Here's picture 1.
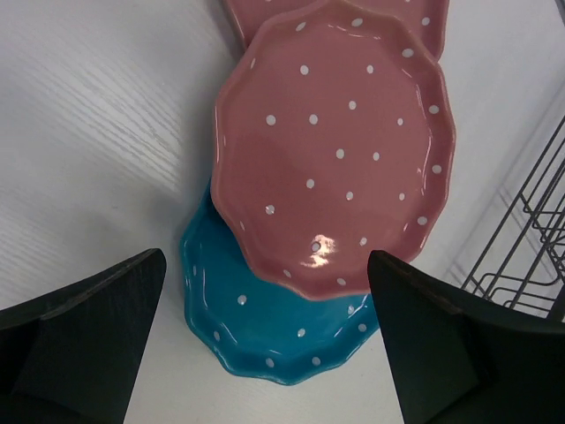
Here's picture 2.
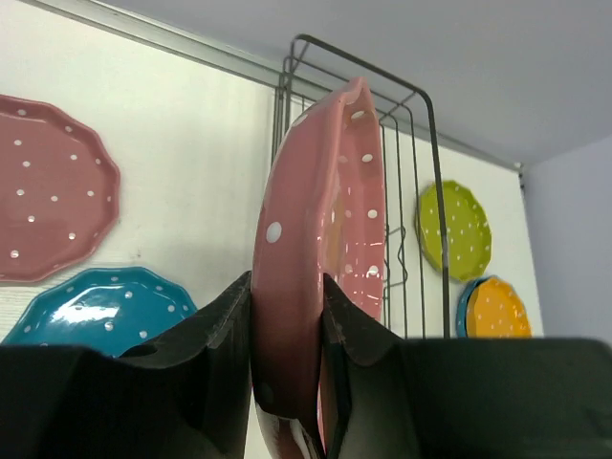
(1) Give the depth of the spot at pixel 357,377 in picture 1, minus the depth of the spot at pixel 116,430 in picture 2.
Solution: 11.3 in.
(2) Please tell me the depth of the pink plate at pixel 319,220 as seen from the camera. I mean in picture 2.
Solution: ~4.3 in.
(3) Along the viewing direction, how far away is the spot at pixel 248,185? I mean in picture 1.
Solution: ~8.5 in.
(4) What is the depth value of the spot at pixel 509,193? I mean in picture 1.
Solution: ~15.6 in.
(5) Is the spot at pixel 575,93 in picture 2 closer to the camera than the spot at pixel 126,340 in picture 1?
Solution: No.
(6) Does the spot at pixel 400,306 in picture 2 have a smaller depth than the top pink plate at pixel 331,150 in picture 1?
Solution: No.
